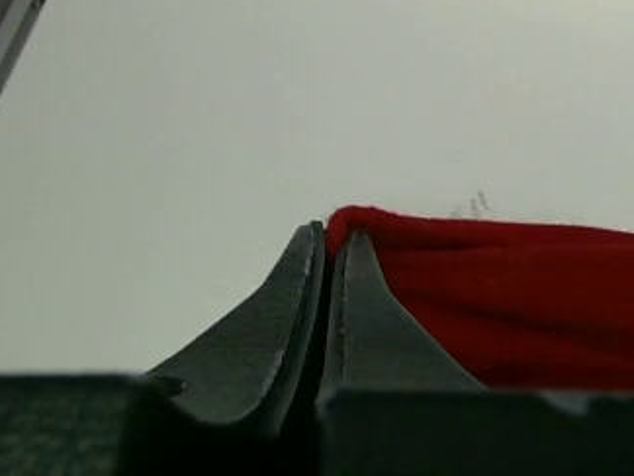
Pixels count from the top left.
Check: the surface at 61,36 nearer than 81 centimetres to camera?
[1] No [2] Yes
2
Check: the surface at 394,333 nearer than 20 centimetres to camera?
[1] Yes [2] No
1
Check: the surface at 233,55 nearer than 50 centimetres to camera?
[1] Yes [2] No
1
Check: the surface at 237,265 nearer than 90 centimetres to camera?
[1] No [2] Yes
2
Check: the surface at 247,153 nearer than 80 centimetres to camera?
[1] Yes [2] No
1
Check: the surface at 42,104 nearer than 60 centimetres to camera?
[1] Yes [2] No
1
